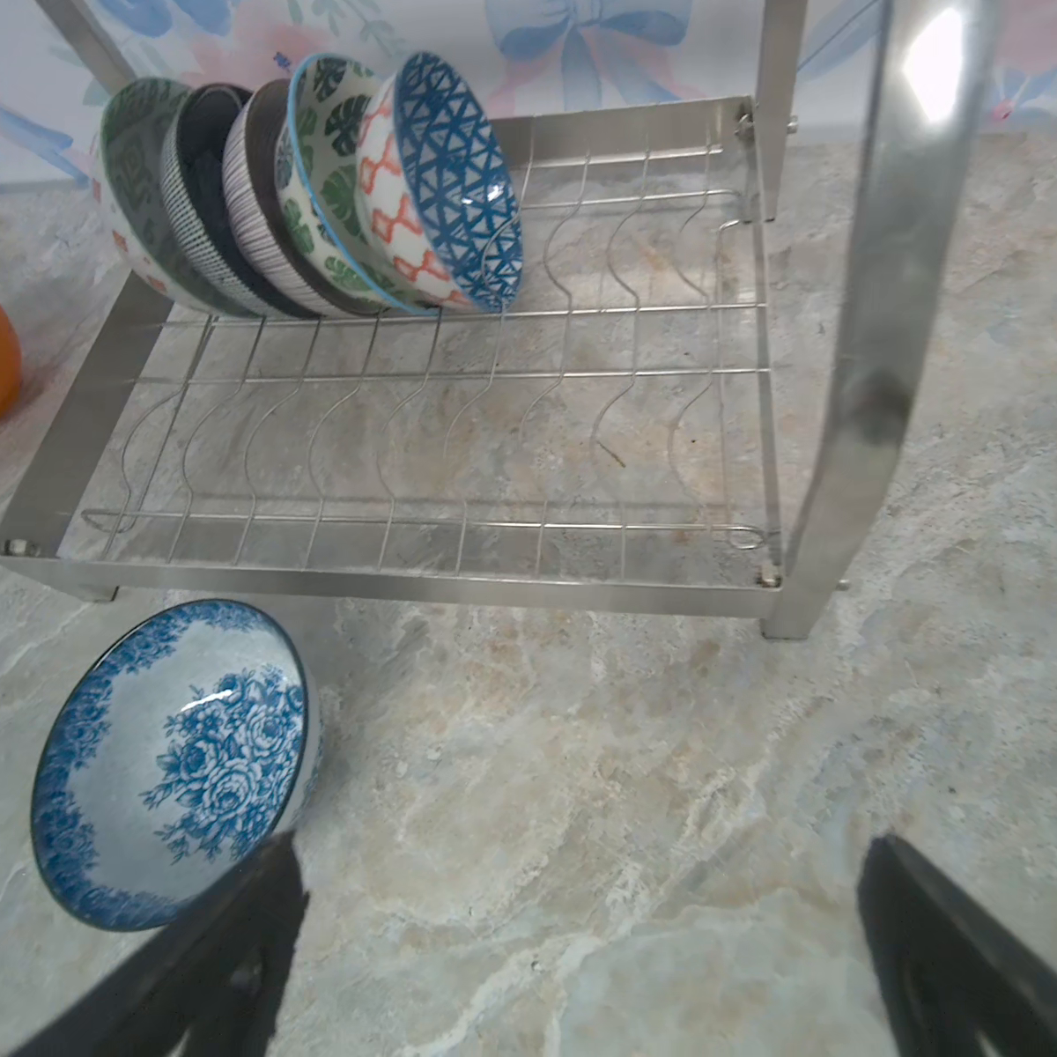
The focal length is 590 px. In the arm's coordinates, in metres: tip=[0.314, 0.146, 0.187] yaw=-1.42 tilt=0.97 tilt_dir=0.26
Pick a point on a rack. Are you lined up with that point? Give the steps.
Rack: pixel (536, 453)
Going straight down, the gripper lands at: (639, 868)
Error right in the image ≈ -0.050 m
Error up in the image ≈ 0.198 m
Image right, in the arm's axes = (cos(yaw), sin(yaw)) = (cos(-1.42), sin(-1.42)) = (0.150, -0.989)
Image up, in the arm's axes = (-sin(yaw), cos(yaw)) = (0.989, 0.150)
Move = error right × image right + error up × image up = -0.050 × (0.150, -0.989) + 0.198 × (0.989, 0.150) = (0.188, 0.079) m
Target = tip + move = (0.314, 0.146) + (0.188, 0.079) = (0.502, 0.225) m
Distance to move = √(0.188² + 0.079²) = 0.204 m
Lined up (within 0.02 m)? 0.204 ≥ 0.02, so no
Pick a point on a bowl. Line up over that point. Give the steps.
Bowl: pixel (419, 119)
Going straight down, the gripper lands at: (639, 868)
Error right in the image ≈ -0.089 m
Error up in the image ≈ 0.317 m
Image right, in the arm's axes = (cos(yaw), sin(yaw)) = (cos(-1.42), sin(-1.42)) = (0.150, -0.989)
Image up, in the arm's axes = (-sin(yaw), cos(yaw)) = (0.989, 0.150)
Move = error right × image right + error up × image up = -0.089 × (0.150, -0.989) + 0.317 × (0.989, 0.150) = (0.300, 0.136) m
Target = tip + move = (0.314, 0.146) + (0.300, 0.136) = (0.614, 0.282) m
Distance to move = √(0.300² + 0.136²) = 0.329 m
Lined up to begin with (within 0.02 m)? 0.329 ≥ 0.02, so no
